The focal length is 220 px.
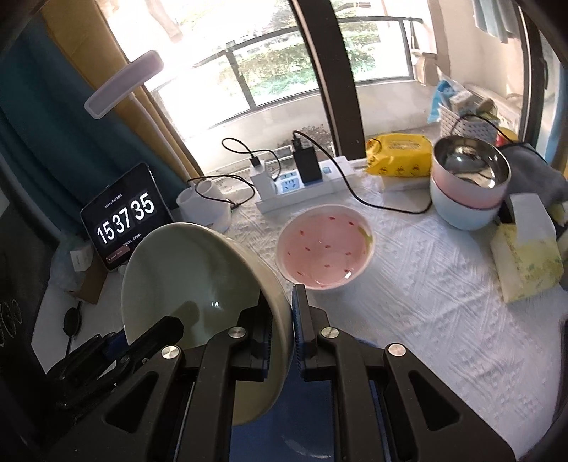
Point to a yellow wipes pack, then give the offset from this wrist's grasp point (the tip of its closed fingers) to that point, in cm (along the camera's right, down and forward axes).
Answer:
[401, 155], offset (18.9, -15.8, 16.3)

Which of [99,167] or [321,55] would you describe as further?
[99,167]

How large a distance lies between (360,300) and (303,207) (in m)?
0.19

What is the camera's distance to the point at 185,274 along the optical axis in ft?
0.47

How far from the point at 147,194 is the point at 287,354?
455mm

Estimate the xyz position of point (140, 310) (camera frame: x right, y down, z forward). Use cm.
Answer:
(-10.0, 5.6, 12.6)

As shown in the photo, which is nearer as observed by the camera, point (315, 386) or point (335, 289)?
point (315, 386)

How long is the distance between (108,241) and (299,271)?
0.46m

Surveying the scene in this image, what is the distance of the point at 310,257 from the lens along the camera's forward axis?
11.87 inches

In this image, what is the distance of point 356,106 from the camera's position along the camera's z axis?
40.2cm

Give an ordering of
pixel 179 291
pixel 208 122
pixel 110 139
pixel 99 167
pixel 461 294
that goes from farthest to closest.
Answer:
pixel 208 122 → pixel 99 167 → pixel 110 139 → pixel 461 294 → pixel 179 291

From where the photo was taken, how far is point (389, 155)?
0.30 m

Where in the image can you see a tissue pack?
(529, 256)

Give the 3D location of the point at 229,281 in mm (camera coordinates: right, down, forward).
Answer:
(-36, 34, 146)

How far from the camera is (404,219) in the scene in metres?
0.29

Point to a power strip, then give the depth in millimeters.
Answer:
(302, 185), 381 millimeters

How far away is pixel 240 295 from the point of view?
0.15 metres

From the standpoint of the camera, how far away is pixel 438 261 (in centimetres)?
23.2

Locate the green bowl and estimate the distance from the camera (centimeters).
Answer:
(192, 277), 14.5 centimeters

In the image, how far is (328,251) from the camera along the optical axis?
301 mm

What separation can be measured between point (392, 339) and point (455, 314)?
0.278 ft
